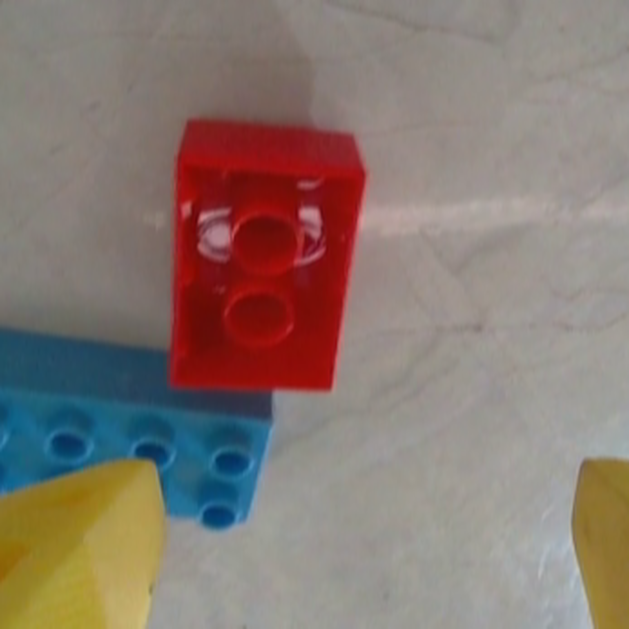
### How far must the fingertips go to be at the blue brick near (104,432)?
Roughly 73 mm.

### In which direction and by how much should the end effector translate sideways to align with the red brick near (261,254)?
Estimate: 19 mm left.

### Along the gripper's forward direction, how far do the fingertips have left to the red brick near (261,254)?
About 45 mm along the axis.

